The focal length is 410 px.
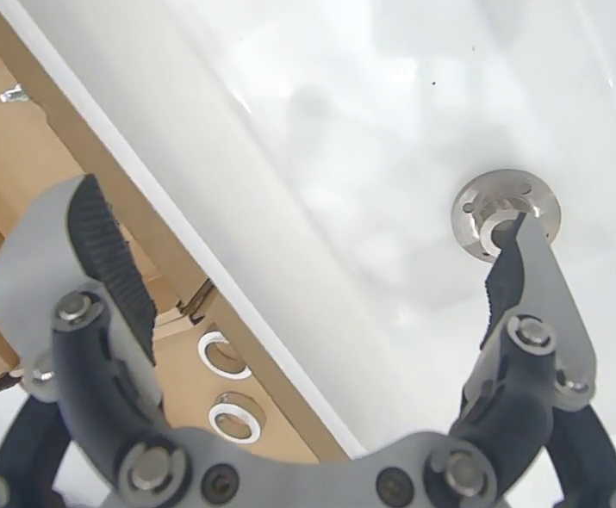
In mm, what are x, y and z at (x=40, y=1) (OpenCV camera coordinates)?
(-110, -102, 151)

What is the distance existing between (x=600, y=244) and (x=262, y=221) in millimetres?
199

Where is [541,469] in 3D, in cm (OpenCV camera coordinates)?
(17.5, 16.1, 32.2)

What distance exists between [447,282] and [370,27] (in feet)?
0.521

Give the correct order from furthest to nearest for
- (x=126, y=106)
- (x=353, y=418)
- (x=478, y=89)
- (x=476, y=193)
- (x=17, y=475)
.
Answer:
(x=353, y=418) → (x=126, y=106) → (x=476, y=193) → (x=478, y=89) → (x=17, y=475)

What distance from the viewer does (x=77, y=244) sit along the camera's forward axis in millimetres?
89

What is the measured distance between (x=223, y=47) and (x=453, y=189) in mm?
154

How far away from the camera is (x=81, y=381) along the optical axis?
0.072 m

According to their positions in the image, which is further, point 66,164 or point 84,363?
point 66,164

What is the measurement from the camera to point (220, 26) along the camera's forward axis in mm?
216

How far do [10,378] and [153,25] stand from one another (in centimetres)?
32.3

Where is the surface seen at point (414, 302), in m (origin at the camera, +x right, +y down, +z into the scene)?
(0.070, 0.032, 0.277)

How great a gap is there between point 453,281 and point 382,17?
0.161 m

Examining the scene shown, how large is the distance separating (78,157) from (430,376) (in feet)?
0.876

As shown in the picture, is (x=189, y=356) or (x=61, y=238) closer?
(x=61, y=238)

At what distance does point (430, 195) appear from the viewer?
236mm

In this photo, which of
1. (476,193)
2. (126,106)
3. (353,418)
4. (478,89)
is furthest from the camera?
(353,418)

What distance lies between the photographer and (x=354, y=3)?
0.633 ft

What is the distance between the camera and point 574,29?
0.574 feet

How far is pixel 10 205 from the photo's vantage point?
1.106 ft

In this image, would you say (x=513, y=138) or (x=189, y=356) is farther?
(x=189, y=356)

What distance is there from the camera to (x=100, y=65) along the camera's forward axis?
24.2cm

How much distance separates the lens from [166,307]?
250mm
